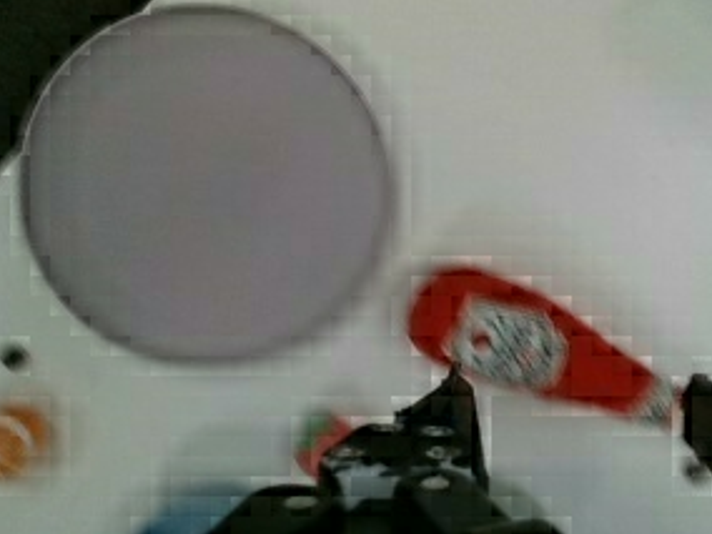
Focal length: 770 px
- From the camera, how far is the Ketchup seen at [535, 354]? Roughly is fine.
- 0.51 m.
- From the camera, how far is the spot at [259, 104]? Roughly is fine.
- 0.55 m.
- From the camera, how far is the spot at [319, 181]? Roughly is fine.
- 0.55 m.
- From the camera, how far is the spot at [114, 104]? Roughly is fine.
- 0.54 m.
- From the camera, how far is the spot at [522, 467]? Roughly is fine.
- 0.54 m.
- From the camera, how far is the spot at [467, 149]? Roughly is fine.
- 0.55 m.
